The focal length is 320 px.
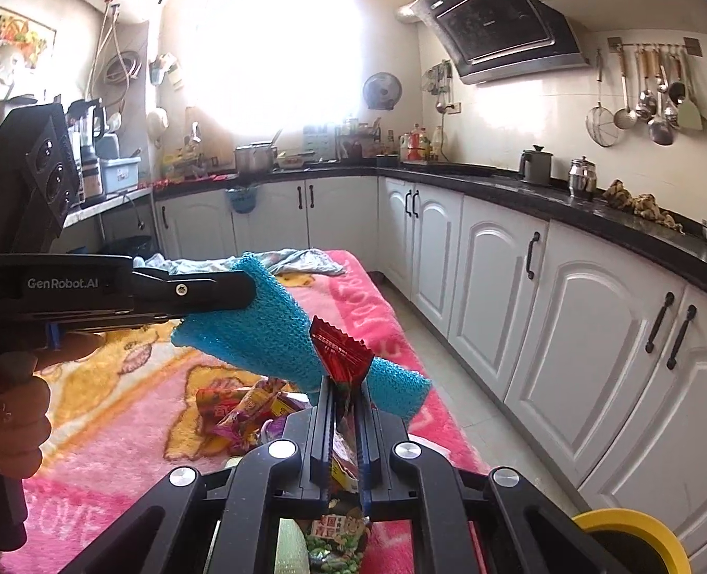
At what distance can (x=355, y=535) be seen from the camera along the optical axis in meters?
0.177

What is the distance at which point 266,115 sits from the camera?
191.3cm

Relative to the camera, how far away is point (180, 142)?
179.7cm

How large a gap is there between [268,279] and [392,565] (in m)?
0.218

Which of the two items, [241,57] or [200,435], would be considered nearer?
[200,435]

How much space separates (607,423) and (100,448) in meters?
0.914

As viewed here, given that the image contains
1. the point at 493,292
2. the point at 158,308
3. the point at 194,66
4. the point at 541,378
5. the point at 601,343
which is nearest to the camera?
the point at 158,308

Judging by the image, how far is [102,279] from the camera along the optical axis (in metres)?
0.080

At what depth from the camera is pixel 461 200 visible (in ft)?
3.438

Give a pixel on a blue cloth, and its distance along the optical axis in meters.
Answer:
(263, 339), 0.152 meters

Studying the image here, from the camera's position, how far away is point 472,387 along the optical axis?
3.681ft

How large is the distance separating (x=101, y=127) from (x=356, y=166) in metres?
1.391

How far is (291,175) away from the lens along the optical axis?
1.653 metres

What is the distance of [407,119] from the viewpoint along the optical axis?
214.8cm

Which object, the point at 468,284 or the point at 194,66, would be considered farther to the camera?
the point at 194,66

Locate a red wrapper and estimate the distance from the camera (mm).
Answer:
(341,355), 112 mm

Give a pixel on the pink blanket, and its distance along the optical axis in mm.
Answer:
(138,430), 273 mm

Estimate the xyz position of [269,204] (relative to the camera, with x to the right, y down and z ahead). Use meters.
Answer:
(-0.451, -0.453, 1.664)

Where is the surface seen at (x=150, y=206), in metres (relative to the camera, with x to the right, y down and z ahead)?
(-1.087, -0.456, 1.438)

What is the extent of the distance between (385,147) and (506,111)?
95.6cm
